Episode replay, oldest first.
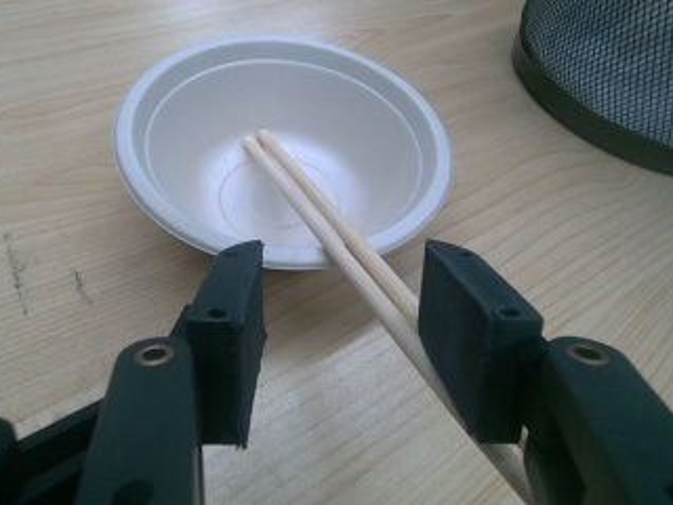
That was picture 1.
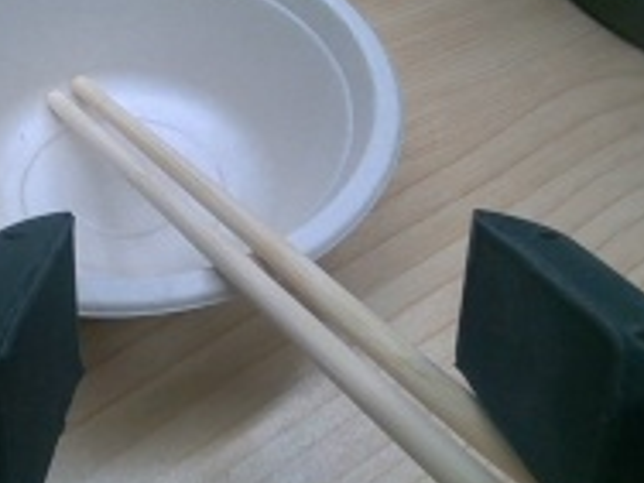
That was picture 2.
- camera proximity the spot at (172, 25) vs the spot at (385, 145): the spot at (385, 145)
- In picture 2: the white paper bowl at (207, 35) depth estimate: 0.209 metres
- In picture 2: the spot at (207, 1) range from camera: 0.206 metres
